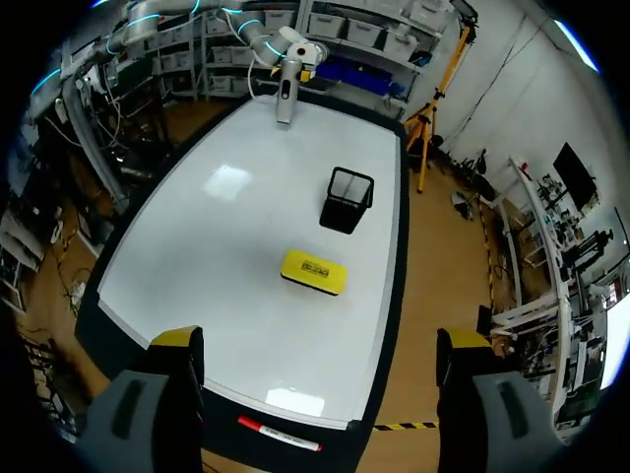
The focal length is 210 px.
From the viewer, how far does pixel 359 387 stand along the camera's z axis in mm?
284

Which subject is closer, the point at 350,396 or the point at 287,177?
the point at 350,396

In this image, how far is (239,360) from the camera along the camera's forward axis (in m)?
0.274

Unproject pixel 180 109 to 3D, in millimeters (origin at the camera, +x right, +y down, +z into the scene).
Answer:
(-1777, -1671, 1794)

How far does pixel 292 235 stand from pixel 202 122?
7.086ft

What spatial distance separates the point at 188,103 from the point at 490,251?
400.4 cm

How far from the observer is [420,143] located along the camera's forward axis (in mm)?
1763

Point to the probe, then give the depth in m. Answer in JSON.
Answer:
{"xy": [283, 101], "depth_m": 0.441}

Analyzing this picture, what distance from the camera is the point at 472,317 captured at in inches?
48.55

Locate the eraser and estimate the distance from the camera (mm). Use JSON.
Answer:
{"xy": [312, 271], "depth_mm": 343}

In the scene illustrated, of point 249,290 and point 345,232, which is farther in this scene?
point 345,232

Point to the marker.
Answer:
(280, 435)

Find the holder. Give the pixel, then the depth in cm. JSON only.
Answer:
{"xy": [346, 201], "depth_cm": 33.9}

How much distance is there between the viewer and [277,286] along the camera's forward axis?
0.346 meters

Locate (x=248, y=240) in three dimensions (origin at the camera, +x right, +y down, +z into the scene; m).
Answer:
(-0.135, -0.001, 0.376)

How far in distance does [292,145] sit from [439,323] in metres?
1.377

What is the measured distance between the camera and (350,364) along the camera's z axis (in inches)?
11.94

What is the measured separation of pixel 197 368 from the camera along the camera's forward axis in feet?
0.215

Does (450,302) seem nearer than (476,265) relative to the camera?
Yes

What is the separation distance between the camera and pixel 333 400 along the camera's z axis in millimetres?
267

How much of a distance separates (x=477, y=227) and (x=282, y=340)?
2.273m
